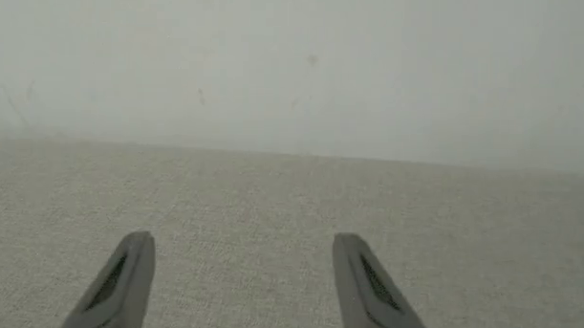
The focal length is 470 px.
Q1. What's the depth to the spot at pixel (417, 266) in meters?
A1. 0.274 m.

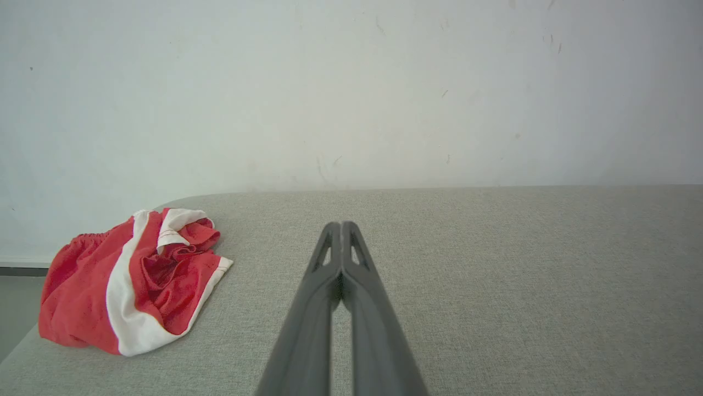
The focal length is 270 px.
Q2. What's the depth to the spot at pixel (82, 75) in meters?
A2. 0.467 m.

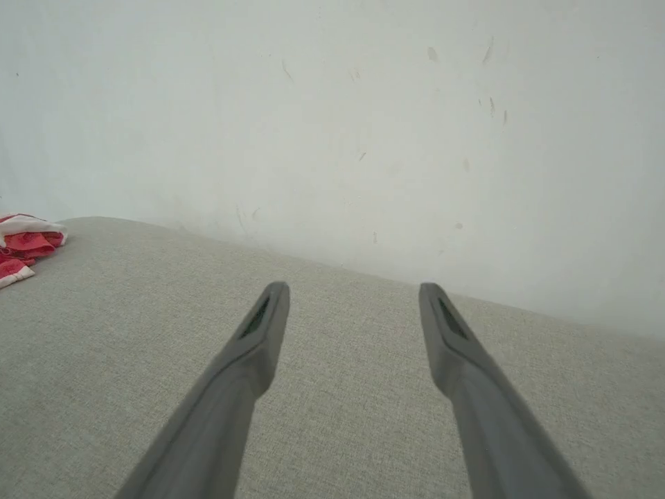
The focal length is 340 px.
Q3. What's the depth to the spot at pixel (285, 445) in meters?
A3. 0.219 m.

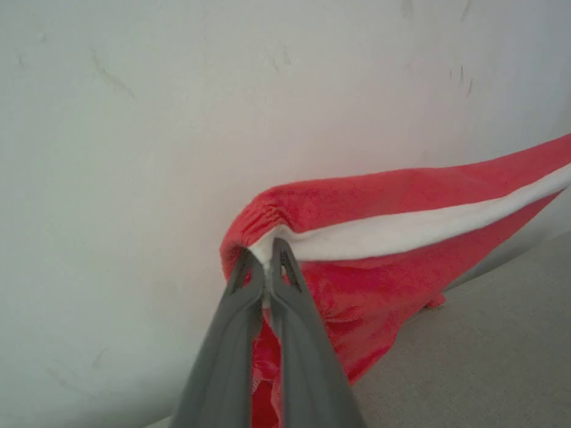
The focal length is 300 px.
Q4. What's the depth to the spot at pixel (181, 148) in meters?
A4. 0.202 m.

